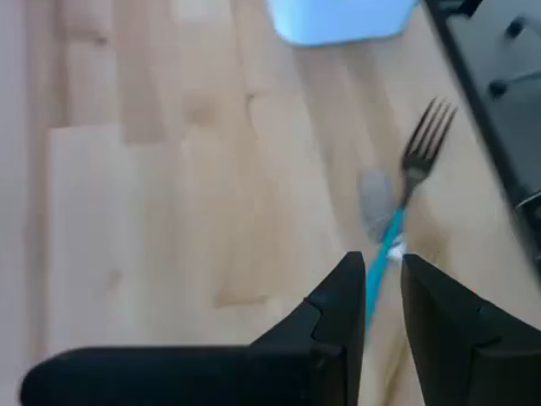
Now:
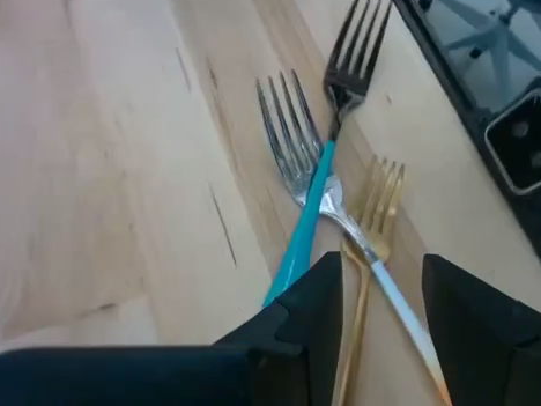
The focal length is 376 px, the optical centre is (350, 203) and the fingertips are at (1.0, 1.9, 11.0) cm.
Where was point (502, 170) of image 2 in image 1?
[530, 237]
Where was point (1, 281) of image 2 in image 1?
[213, 275]
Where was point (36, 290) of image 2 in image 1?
[230, 281]
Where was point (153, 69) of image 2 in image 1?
[294, 153]
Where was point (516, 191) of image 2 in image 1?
[535, 256]
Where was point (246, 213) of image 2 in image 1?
[341, 252]
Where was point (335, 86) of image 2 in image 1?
[406, 169]
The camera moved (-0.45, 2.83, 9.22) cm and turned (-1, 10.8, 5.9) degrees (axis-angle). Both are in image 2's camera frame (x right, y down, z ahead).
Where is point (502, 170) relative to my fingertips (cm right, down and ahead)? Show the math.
Same point in image 1: (530, 237)
Lens distortion: small
With the camera's turn undone = (530, 237) rotated by (1, -10.8, -5.9) degrees = (451, 214)
Disparity in x = 451 - 502 = -51 px
Pixels from centre = 451 - 350 = 101 px
Depth = (focal length * move right - pixels from centre * move ahead) / disparity = (376 * (-0.45) - 101 * 9.22) / (-51) = (-169.2 - 931.22) / (-51) = -1100.42 / (-51) = 21.6 cm
Right of the camera = (x - centre x) * depth / focal length = (502 - 350) * 21.6 / 376 = 8.7 cm
Down from the camera = (y - centre y) * depth / focal length = (170 - 203) * 21.6 / 376 = -1.9 cm
Offset = (right, down, depth) - fingertips = (8.7, -1.9, 21.6) - (1.0, 1.9, 11.0) = (7.7, -3.8, 10.6) cm
Is that point where the fingertips would close? no
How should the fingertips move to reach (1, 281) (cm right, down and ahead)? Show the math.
Same point in image 1: (213, 275)
Lens distortion: small
With the camera's turn undone = (213, 275) rotated by (1, -10.8, -5.9) degrees = (135, 293)
Disparity in x = 135 - 1 = 134 px
Pixels from centre = 135 - 350 = -215 px
Depth = (focal length * move right - pixels from centre * move ahead) / disparity = (376 * (-0.45) - (-215) * 9.22) / 134 = (-169.2 - (-1982.3)) / 134 = 1813.1 / 134 = 13.5 cm
Right of the camera ≈ -12.7 cm
Down from the camera ≈ 2.8 cm
Offset = (right, down, depth) - fingertips = (-12.7, 2.8, 13.5) - (1.0, 1.9, 11.0) = (-13.7, 0.9, 2.5) cm
Is that point where the fingertips would close? no
